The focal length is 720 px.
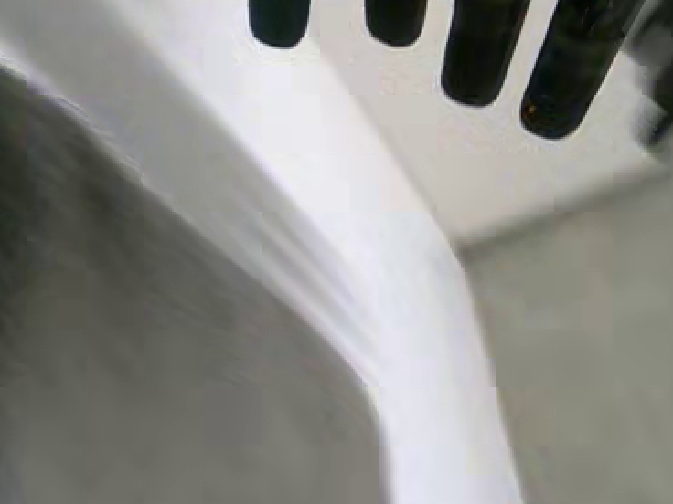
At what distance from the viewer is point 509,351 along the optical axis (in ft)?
2.67

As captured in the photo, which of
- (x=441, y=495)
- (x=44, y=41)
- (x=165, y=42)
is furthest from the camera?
(x=441, y=495)

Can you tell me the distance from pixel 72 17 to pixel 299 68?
11.40 inches

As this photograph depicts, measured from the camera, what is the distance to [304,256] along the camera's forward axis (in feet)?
1.37

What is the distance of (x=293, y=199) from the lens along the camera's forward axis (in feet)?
1.44

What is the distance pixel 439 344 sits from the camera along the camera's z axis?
0.63m

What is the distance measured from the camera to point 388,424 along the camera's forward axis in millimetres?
438

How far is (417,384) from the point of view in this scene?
526 mm

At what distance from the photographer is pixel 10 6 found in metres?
0.25

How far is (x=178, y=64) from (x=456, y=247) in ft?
1.96

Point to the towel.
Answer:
[97,499]

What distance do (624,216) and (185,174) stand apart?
65.6cm

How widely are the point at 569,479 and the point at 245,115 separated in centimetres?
49.2

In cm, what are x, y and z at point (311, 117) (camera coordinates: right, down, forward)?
(-1.9, -9.9, 54.0)

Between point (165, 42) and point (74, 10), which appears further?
point (165, 42)

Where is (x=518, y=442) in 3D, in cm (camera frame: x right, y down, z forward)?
(18.3, 19.4, 74.4)

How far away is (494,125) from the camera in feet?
2.55

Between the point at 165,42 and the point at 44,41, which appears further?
the point at 165,42
